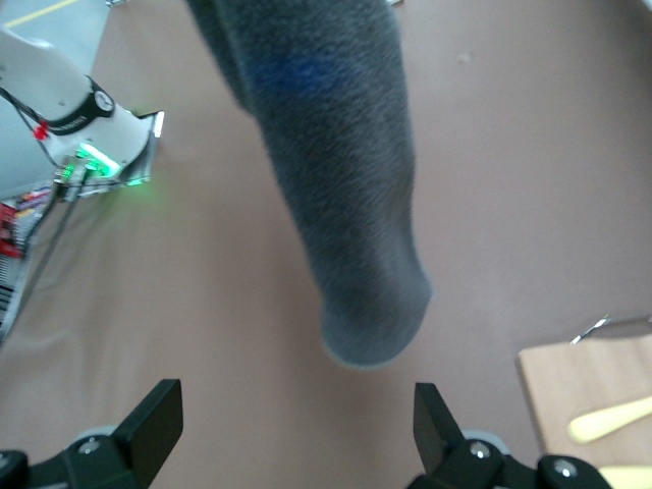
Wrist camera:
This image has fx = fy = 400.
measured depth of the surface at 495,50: 66.8 centimetres
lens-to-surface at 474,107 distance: 63.0 centimetres
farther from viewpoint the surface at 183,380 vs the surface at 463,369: the surface at 183,380
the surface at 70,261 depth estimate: 74.3 centimetres
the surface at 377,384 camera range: 49.1 centimetres
